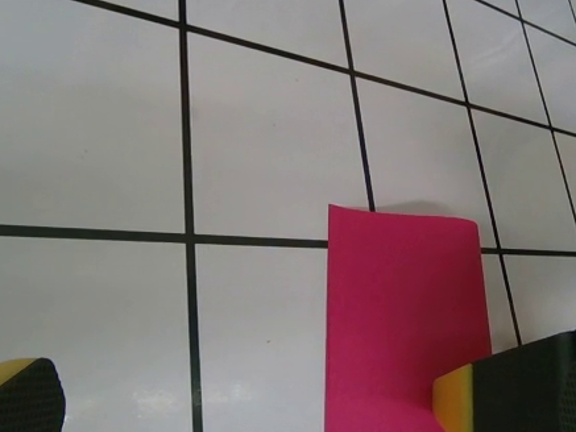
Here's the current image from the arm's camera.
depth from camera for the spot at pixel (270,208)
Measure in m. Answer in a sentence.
From the viewpoint of this photo, the spot at pixel (270,208) is 0.234 m away.
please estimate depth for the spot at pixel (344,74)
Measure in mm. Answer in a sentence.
The distance from the camera to the spot at pixel (344,74) is 286 mm.
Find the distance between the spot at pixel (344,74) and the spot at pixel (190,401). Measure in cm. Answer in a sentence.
As the crow flies, the spot at pixel (344,74) to the spot at pixel (190,401) is 18.6 cm.
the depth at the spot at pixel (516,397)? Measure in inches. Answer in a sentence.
The spot at pixel (516,397) appears at a camera distance of 7.3 in.
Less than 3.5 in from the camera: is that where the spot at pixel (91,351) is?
no
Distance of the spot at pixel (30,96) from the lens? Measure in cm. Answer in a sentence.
From the lens, the spot at pixel (30,96) is about 19.2 cm away.
